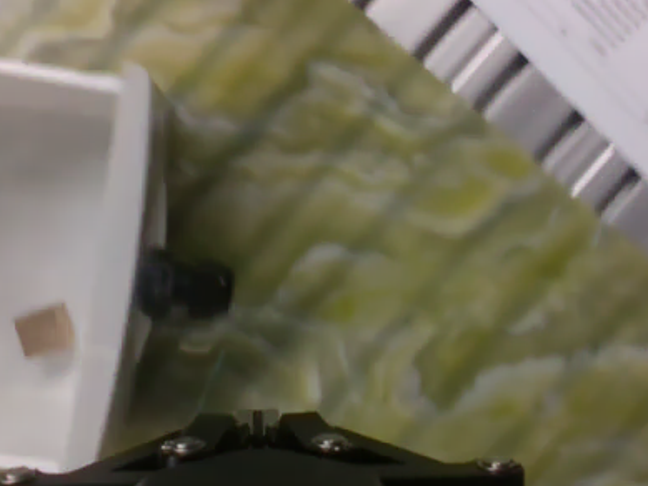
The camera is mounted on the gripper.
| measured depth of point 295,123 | 37cm |
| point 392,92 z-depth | 38cm |
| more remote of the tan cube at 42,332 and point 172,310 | The tan cube at 42,332 |
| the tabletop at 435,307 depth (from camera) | 38cm |
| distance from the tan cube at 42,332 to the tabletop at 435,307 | 19cm |
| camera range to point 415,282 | 38cm |
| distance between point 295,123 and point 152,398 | 15cm |
